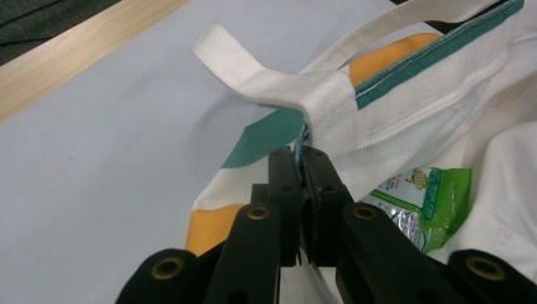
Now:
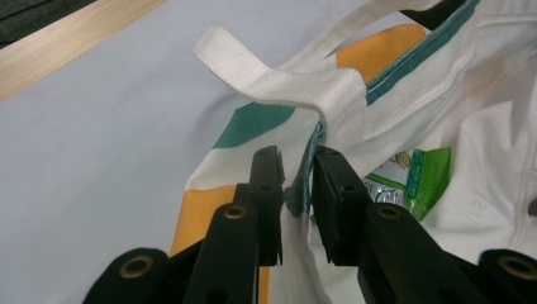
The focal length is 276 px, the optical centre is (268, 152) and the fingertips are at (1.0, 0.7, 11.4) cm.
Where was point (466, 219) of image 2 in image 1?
[491, 249]
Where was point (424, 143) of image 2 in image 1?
[442, 161]
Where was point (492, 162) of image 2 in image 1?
[520, 186]
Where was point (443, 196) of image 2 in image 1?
[465, 224]
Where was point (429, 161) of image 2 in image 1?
[447, 181]
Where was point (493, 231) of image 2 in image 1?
[521, 262]
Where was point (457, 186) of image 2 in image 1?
[481, 214]
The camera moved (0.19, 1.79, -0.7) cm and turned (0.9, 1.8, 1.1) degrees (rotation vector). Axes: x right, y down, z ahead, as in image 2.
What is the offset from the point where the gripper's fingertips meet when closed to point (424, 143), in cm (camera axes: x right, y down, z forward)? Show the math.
Same point in image 1: (442, 161)
Lens distortion: small
Without the rotation = (442, 161) rotated by (-0.9, -1.8, -1.1) degrees = (430, 162)
Disparity in y = 162 − 143 = 19 px
Pixels from centre = 162 − 152 = 10 px
Depth = (focal length × move down − pixels from centre × move ahead) / disparity = (276 × 1.79 − 10 × (-0.7)) / 19 = (494.04 − (-7)) / 19 = 501.04 / 19 = 26.4 cm
Right of the camera ≈ 15.1 cm
Down from the camera ≈ -0.8 cm
From the fingertips = (right, down, depth) − fingertips = (15.1, -0.8, 26.4) − (1.0, 0.7, 11.4) = (14.1, -1.5, 15.0) cm
Between the fingers? no
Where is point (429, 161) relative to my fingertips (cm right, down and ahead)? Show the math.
Same point in image 1: (447, 181)
Lens distortion: small
Without the rotation = (447, 181) rotated by (-0.9, -1.8, -1.1) degrees = (436, 181)
Disparity in y = 181 − 161 = 20 px
Pixels from centre = 181 − 152 = 29 px
Depth = (focal length × move down − pixels from centre × move ahead) / disparity = (276 × 1.79 − 29 × (-0.7)) / 20 = (494.04 − (-20.3)) / 20 = 514.34 / 20 = 25.7 cm
Right of the camera = (x − centre x) × depth / focal length = (429 − 268) × 25.7 / 276 = 15.0 cm
Down from the camera = (y − centre y) × depth / focal length = (161 − 152) × 25.7 / 276 = 0.8 cm
From the fingertips = (right, down, depth) − fingertips = (15.0, 0.8, 25.7) − (1.0, 0.7, 11.4) = (14.0, 0.1, 14.3) cm
Between the fingers? no
